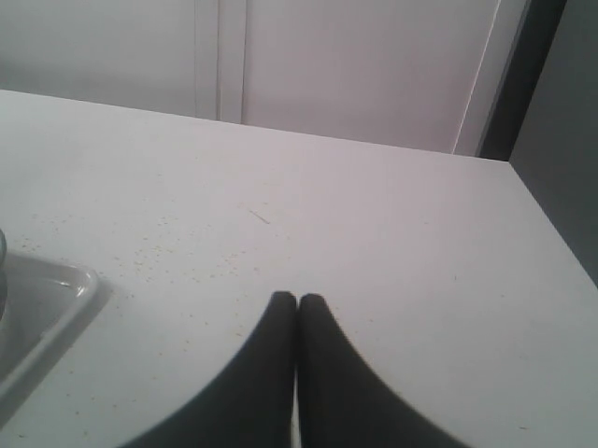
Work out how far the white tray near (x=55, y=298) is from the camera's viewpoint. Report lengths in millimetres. Looks like 370 millimetres.
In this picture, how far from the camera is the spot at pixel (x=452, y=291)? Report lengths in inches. Approximately 16.4 inches.
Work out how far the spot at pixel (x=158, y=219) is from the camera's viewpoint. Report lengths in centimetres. The spot at pixel (x=158, y=219) sits about 47.7 centimetres away.
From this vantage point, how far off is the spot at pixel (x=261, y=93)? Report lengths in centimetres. Estimated at 83.3 centimetres.
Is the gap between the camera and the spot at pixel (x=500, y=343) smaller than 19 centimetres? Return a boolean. false
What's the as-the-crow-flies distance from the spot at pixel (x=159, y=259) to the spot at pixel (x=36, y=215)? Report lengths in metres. Best guess: 0.148 metres.
